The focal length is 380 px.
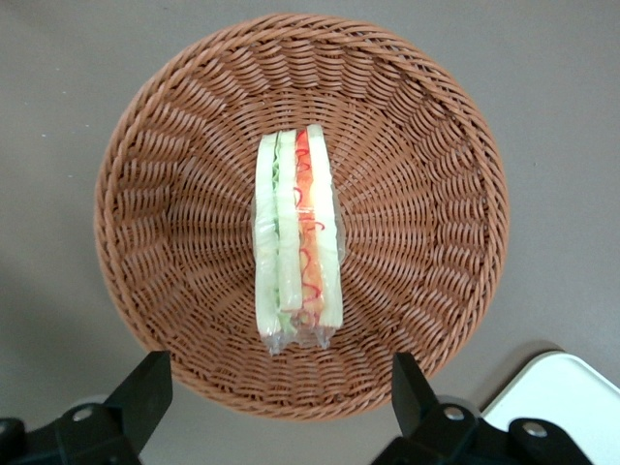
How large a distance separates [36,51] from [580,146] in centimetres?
44.2

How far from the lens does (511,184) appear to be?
31.6 centimetres

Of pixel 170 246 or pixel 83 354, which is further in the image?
pixel 83 354

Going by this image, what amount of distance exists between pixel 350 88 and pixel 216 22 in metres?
0.12

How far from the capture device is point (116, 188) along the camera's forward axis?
0.844 ft

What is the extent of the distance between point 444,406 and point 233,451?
319mm

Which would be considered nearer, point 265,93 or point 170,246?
point 265,93

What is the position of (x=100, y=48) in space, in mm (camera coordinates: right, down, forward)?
(-164, -146, 288)

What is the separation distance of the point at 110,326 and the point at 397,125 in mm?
300

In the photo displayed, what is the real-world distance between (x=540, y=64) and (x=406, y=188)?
0.15m

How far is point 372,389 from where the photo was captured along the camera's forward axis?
291mm

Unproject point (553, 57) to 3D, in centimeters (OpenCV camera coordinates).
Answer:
(19.2, -14.3, 29.8)

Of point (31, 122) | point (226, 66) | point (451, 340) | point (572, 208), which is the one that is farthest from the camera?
point (572, 208)

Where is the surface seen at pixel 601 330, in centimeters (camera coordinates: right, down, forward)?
(26.6, 8.6, 34.5)

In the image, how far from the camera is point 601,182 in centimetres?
31.8

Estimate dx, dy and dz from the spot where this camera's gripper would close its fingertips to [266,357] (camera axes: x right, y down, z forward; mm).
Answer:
(-27, 50, 157)

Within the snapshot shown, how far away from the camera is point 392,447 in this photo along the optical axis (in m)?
0.09

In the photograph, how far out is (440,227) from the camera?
0.30 meters

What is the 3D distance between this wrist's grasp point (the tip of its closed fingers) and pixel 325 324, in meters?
0.04

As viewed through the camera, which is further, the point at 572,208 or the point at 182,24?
the point at 572,208

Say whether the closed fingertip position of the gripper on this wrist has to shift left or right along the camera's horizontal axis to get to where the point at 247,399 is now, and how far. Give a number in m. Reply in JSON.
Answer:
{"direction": "left", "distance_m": 0.038}

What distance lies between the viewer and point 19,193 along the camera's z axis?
0.31 meters

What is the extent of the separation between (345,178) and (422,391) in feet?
0.66

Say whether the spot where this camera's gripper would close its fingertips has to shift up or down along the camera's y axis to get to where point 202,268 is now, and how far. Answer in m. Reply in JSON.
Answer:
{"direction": "up", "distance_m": 0.027}

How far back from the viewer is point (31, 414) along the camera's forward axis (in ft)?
1.14

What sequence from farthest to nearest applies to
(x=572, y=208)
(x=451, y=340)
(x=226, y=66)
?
(x=572, y=208)
(x=451, y=340)
(x=226, y=66)

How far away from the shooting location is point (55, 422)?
4.07 inches
